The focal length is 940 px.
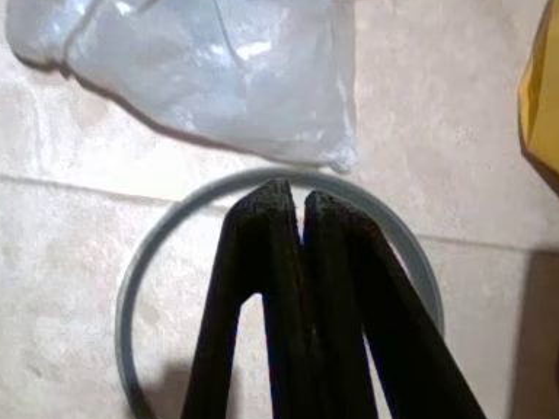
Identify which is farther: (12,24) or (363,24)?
(363,24)

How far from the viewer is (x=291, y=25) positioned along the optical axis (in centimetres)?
65.9

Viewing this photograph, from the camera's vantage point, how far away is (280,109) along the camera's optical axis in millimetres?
681

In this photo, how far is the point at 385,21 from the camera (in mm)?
755

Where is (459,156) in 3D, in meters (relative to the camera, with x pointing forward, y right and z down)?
(0.755, 0.139, -0.041)

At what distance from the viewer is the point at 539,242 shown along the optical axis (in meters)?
0.758

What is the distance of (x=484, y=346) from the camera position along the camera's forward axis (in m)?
0.746

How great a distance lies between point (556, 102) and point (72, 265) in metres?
0.384

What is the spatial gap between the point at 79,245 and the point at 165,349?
10.4cm

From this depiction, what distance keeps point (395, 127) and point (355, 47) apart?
70mm

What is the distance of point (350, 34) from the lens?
73.5cm

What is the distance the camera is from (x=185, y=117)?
68.6cm

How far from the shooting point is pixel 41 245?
0.709 m

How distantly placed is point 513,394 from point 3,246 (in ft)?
1.365

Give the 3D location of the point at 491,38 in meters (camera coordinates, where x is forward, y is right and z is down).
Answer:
(0.766, 0.166, -0.135)

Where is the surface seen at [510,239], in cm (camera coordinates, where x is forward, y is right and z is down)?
(75.5, 18.0, 2.5)

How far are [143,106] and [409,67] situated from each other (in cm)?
21.8

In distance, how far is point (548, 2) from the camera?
0.777 m

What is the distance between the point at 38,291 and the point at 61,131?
12.5 centimetres
